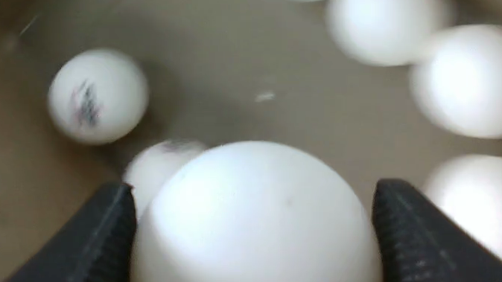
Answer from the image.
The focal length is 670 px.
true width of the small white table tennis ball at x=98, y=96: 1.7 inches
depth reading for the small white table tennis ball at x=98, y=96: 11.2 inches
